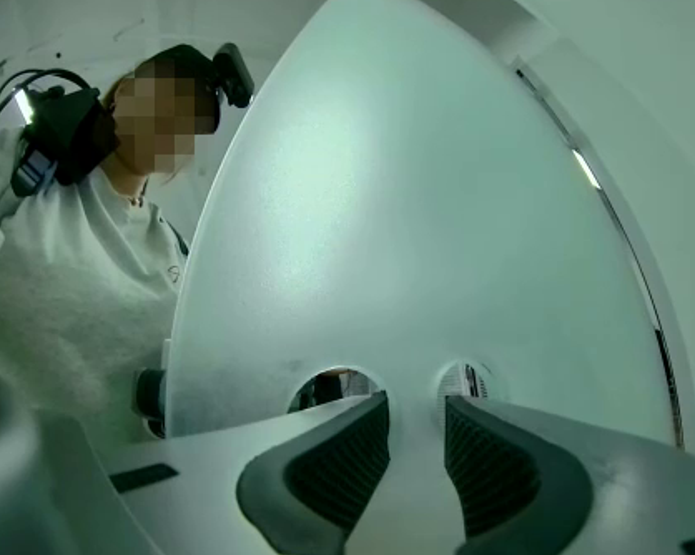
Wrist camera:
> How far does the camera sit from point <507, 63> (m)? Digits only.
0.819
> Which has the lower depth value, point <581, 143> or point <215, 152>?
point <581, 143>
> Which is farther away in this picture, point <499, 40> or point <619, 145>?
point <499, 40>
> Could you tell me how far apart point <619, 145> and point <215, 152> really are (m)? Digits only.
3.623
> Tell me the distance from the viewpoint to point <561, 72>. In m, please. Digits only.
0.547
> Any idea how far point <587, 160> is from point <581, 143> (m)? Digits only.
0.072
